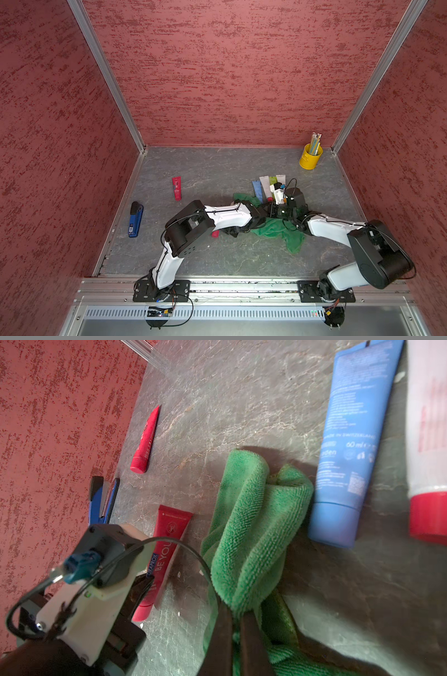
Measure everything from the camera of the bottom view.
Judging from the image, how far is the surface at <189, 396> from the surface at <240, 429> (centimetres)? It's about 17.9 centimetres.
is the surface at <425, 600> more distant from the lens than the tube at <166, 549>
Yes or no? no
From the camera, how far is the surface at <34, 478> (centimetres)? Around 54.8 centimetres.
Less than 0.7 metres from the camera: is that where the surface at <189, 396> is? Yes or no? yes
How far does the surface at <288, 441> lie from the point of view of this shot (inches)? Roughly 7.0 inches.
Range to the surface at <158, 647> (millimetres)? Close to 262 millimetres.
